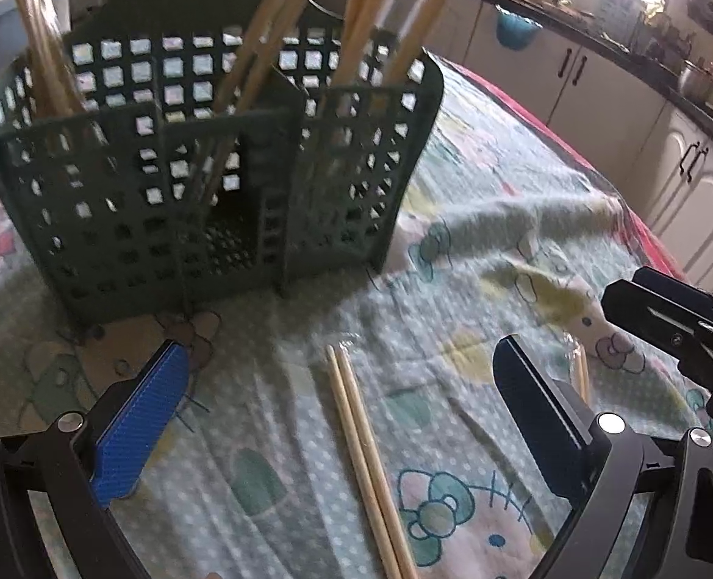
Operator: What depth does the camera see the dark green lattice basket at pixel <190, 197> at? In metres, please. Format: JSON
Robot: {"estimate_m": 0.125}
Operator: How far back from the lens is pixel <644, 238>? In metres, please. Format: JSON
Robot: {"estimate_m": 0.333}
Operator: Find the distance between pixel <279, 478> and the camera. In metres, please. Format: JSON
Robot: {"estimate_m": 0.132}
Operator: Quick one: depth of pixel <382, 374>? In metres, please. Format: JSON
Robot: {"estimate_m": 0.172}
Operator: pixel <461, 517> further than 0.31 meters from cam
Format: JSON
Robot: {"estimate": false}
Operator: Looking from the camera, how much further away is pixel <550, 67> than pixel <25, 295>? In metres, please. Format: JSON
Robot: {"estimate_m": 0.949}
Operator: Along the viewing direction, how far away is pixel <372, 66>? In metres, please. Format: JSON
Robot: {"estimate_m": 0.165}
